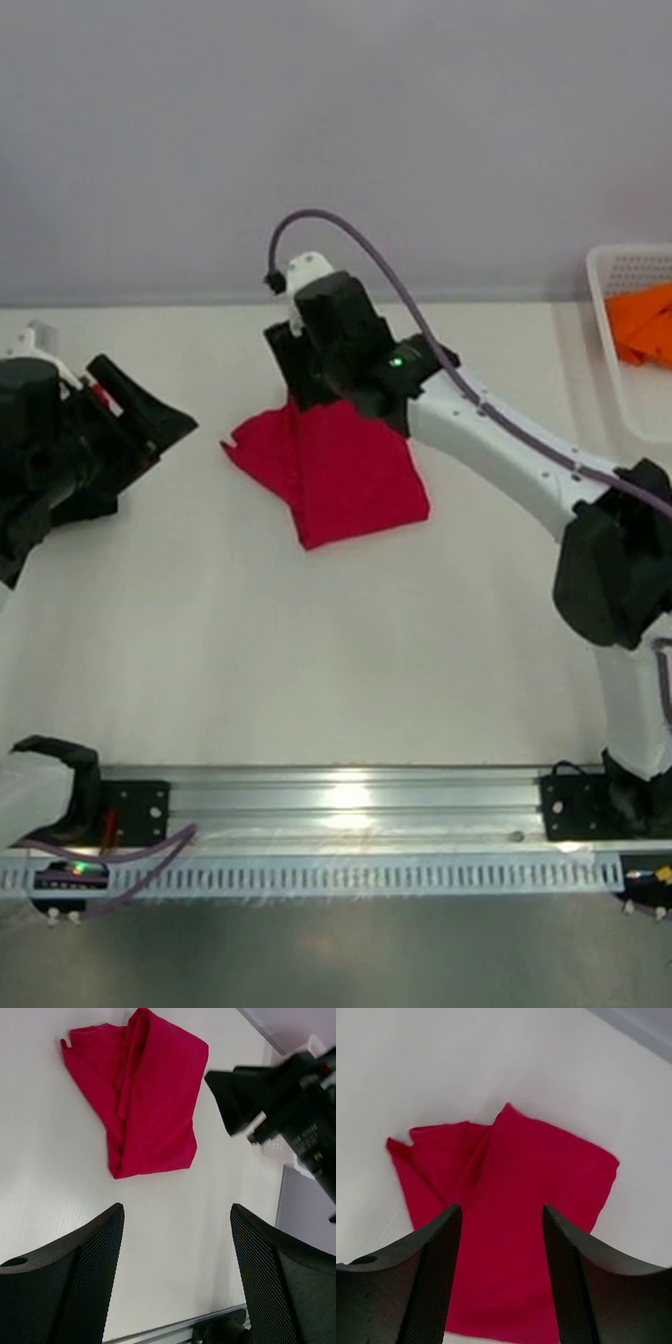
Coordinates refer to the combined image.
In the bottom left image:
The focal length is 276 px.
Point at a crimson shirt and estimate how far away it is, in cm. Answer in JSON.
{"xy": [148, 1099], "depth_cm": 43.8}
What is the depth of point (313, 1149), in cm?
23.8
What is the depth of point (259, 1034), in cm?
69.4
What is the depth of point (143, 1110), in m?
0.434
